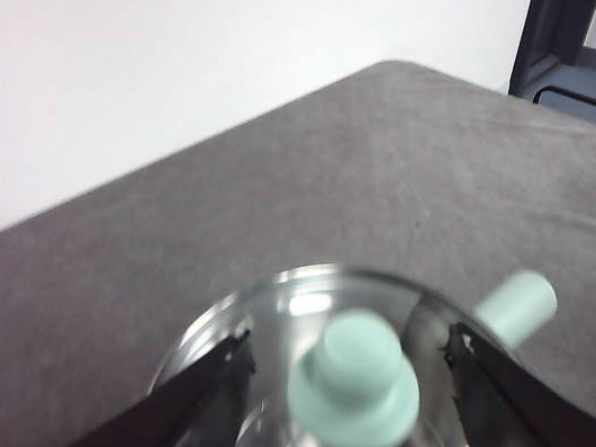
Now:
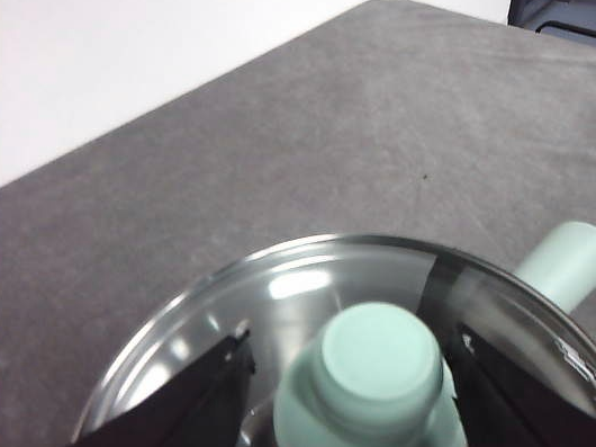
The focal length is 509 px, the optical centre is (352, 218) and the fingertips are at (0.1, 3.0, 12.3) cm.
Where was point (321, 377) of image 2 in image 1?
[322, 362]
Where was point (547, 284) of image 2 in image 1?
[498, 321]
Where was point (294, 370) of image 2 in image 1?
[302, 360]
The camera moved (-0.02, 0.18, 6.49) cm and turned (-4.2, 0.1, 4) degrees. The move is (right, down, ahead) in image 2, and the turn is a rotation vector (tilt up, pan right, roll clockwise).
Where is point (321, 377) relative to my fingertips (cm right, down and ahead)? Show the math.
Match in image 1: (322, 362)
Lens distortion: small
Corrected for the turn = (322, 362) rotated by (4.2, -0.1, -4) degrees = (330, 324)
Shift in y = 324 - 377 = -53 px
Pixels from centre = 324 - 218 = 106 px
Depth = (focal length · move down - pixels from centre · move ahead) / shift = (509 · 0.18 - 106 · 6.49) / (-53) = (91.62 - 687.94) / (-53) = -596.32 / (-53) = 11.3 cm
Right of the camera = (x - centre x) · depth / focal length = (321 - 352) · 11.3 / 509 = -0.7 cm
Down from the camera = (y - centre y) · depth / focal length = (377 - 218) · 11.3 / 509 = 3.5 cm
Offset = (right, down, depth) - fingertips = (-0.7, 3.5, 11.3) - (0.1, 3.0, 12.3) = (-0.8, 0.5, -1.0) cm
Between the fingers? yes
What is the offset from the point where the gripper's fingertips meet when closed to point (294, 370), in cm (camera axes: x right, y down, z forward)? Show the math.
Match in image 1: (302, 360)
Lens distortion: small
Corrected for the turn = (302, 360) rotated by (4.2, -0.1, -4) degrees = (311, 324)
Shift in y = 324 - 370 = -46 px
Pixels from centre = 324 - 218 = 106 px
Depth = (focal length · move down - pixels from centre · move ahead) / shift = (509 · 0.18 - 106 · 6.49) / (-46) = (91.62 - 687.94) / (-46) = -596.32 / (-46) = 13.0 cm
Right of the camera = (x - centre x) · depth / focal length = (294 - 352) · 13.0 / 509 = -1.5 cm
Down from the camera = (y - centre y) · depth / focal length = (370 - 218) · 13.0 / 509 = 3.9 cm
Offset = (right, down, depth) - fingertips = (-1.5, 3.9, 13.0) - (0.1, 3.0, 12.3) = (-1.6, 0.9, 0.7) cm
Between the fingers? maybe
